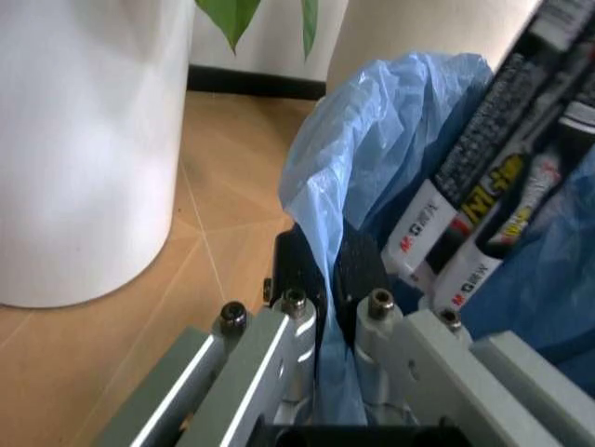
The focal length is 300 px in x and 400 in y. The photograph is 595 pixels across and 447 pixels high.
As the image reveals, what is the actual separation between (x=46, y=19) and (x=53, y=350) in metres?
0.329

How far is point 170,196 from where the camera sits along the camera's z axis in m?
0.530

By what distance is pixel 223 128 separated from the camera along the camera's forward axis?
2.835ft

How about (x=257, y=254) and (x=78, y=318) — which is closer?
(x=78, y=318)

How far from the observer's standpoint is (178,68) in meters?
0.404

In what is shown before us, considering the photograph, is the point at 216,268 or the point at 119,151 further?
the point at 216,268

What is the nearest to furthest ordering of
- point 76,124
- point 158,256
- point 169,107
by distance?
point 76,124
point 169,107
point 158,256

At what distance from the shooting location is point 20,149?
12.33 inches

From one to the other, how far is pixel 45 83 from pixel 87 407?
11.94 inches

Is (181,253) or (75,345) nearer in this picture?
(75,345)

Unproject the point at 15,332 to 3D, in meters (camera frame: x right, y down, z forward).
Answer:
(-0.388, 0.112, 0.417)

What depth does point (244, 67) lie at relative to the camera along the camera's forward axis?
96.5 cm

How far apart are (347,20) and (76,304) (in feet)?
2.280

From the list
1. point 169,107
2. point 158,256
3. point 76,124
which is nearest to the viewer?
point 76,124

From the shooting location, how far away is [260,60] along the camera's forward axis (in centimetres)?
97.6

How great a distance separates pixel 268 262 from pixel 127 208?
11.67 inches

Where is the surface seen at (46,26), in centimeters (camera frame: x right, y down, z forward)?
(-22.1, -13.2, 26.7)

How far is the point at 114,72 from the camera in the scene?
1.046ft

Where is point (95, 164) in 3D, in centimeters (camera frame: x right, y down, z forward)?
(-23.8, -5.4, 35.8)

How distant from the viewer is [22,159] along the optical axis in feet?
1.047

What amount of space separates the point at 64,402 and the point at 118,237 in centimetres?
17.2

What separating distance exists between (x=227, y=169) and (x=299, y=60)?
0.464 m

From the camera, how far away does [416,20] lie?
59.5cm
